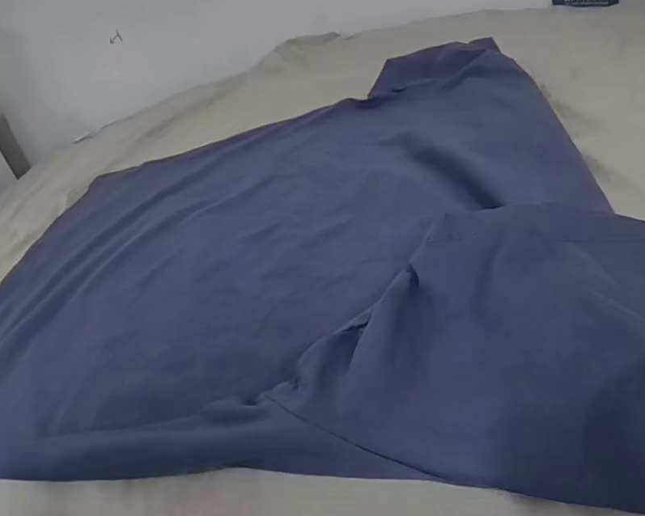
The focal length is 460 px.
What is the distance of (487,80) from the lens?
16.28 inches

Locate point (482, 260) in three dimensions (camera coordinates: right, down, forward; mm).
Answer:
(78, -1, 218)

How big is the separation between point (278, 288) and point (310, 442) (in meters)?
0.13

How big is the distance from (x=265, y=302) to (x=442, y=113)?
0.26 metres

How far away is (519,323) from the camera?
181 millimetres

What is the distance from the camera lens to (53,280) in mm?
453

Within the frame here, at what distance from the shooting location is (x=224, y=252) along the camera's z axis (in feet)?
1.19

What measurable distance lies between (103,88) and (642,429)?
162.6 cm

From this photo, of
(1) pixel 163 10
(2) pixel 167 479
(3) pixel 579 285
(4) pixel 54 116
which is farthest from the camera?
(4) pixel 54 116

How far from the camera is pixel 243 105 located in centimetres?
75.5

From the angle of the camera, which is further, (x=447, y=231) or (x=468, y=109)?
(x=468, y=109)

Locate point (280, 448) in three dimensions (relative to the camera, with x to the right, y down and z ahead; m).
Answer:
(-0.020, 0.082, 0.188)

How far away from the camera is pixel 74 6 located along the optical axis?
1216mm

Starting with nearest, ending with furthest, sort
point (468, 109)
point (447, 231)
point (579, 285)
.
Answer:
point (579, 285) → point (447, 231) → point (468, 109)

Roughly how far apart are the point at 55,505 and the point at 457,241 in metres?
0.27

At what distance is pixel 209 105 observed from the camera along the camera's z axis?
858 millimetres

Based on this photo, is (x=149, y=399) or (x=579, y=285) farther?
(x=149, y=399)

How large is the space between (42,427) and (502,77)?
0.48 m

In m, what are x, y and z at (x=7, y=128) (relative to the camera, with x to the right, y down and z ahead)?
(-1.227, -0.558, 1.523)

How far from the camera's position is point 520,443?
149mm

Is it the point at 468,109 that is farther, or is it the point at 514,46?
the point at 514,46

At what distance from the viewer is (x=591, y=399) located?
139 millimetres

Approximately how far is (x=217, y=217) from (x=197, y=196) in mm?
77
